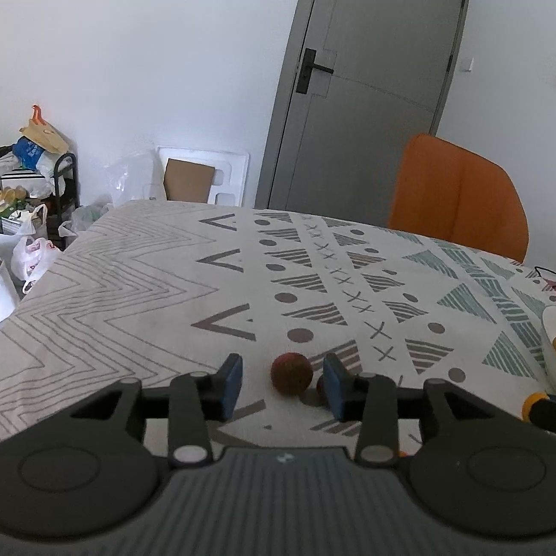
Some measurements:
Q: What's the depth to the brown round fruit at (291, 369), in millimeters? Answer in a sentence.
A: From where the picture was taken, the brown round fruit at (291, 369) is about 179 millimeters away.
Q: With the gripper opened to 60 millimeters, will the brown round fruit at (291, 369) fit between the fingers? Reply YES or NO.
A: YES
